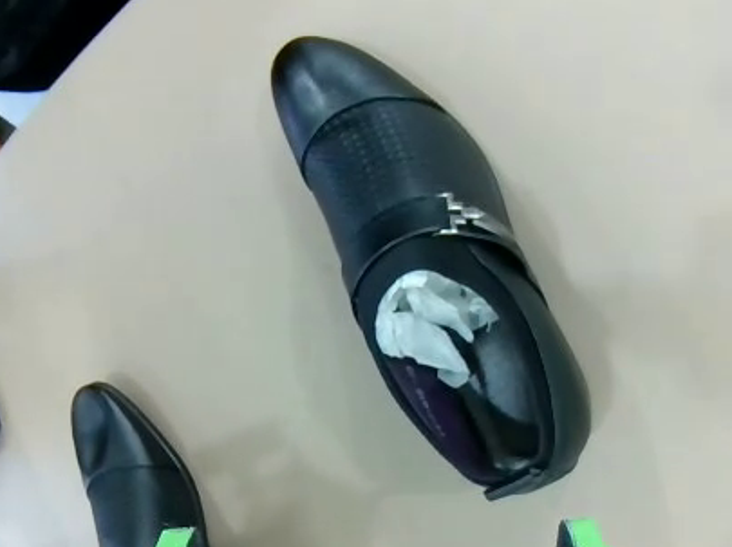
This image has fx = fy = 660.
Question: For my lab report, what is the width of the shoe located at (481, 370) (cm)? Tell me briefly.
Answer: I'd say 8 cm.

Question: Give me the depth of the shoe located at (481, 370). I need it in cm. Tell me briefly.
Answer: Roughly 28 cm from the viewpoint.

